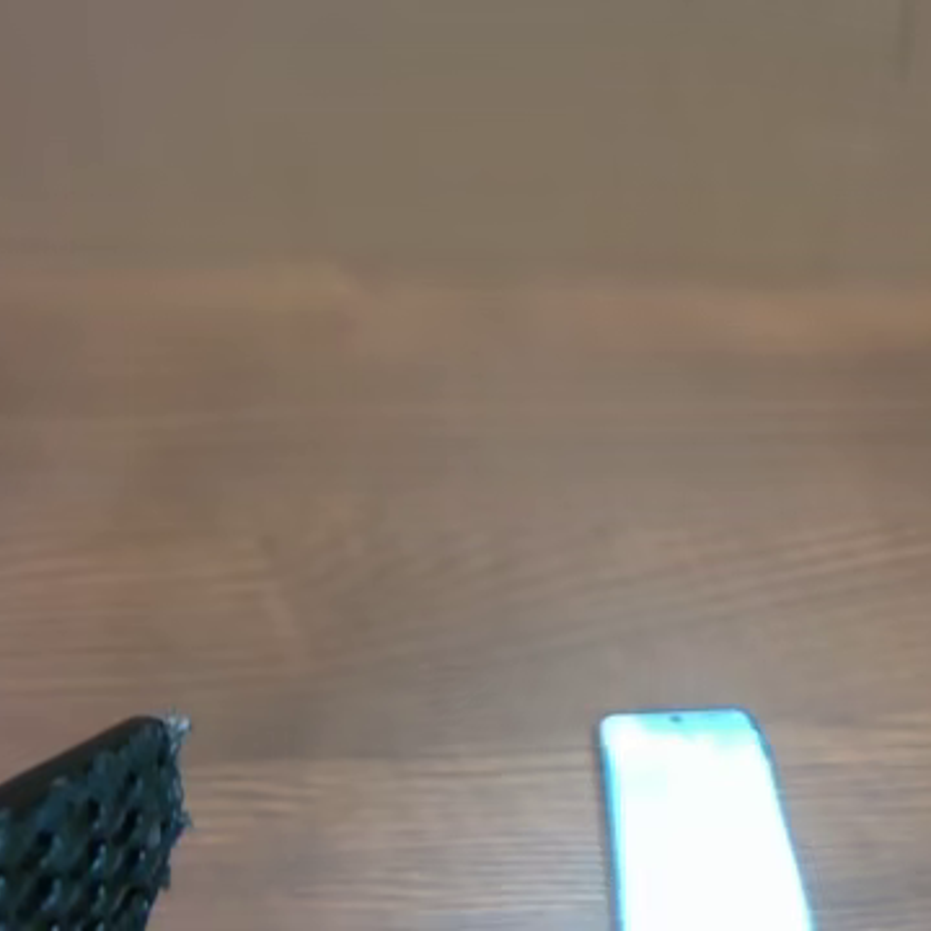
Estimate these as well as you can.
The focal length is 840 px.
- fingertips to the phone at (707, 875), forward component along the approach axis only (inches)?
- About 6.7 in.
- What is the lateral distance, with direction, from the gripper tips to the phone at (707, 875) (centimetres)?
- It comes to 5.1 cm right.
